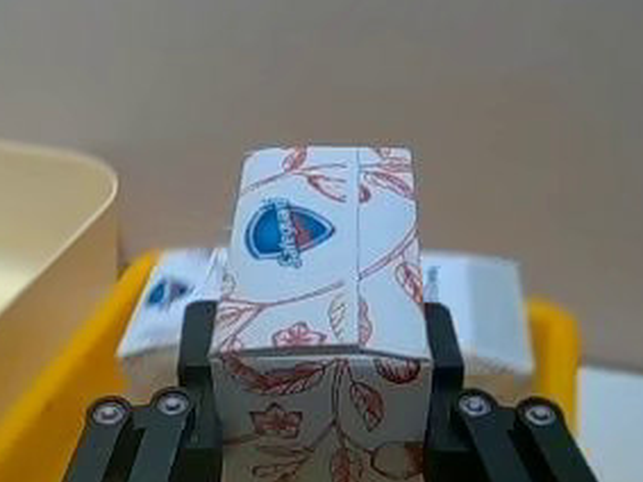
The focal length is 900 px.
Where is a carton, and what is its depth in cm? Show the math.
Location: (321, 355)
Edges: (213, 335), (422, 330)
Size in pixels = √((422 − 213)² + (335 − 330)²) = 209 px
True size ≈ 3.4 cm
Distance = focal length × true size ÷ size in pixels = 900 × 3.4 ÷ 209 = 14.6 cm
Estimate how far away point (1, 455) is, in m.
0.278
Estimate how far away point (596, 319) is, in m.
0.413
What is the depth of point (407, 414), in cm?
14.7
